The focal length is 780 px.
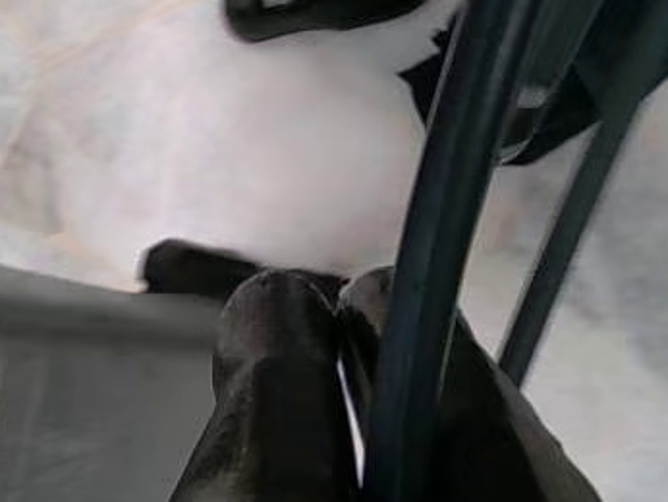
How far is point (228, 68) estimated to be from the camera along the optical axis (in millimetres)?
698

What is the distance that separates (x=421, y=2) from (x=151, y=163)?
0.921 ft

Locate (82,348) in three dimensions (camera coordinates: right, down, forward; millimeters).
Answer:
(-62, 24, 185)

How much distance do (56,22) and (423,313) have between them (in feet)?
2.484

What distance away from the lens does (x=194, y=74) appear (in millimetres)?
704

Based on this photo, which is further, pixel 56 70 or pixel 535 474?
pixel 56 70

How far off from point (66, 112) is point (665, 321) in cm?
56.6

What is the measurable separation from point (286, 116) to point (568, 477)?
25.27 inches

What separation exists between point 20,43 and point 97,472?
0.653 meters

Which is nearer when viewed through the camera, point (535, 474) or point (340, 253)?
point (535, 474)

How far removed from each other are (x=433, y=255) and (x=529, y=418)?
0.019 meters

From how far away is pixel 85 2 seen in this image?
0.724 metres

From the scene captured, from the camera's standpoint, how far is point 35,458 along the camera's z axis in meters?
0.173

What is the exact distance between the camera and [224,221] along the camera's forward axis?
0.696m

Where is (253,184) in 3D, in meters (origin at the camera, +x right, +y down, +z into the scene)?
(-0.073, -0.060, 0.692)

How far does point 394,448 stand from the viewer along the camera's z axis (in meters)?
0.063

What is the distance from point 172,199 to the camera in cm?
70.4

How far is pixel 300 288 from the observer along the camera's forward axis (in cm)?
9.4

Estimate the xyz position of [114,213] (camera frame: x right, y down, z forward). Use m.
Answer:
(-0.208, -0.035, 0.713)

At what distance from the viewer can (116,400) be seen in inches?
7.67
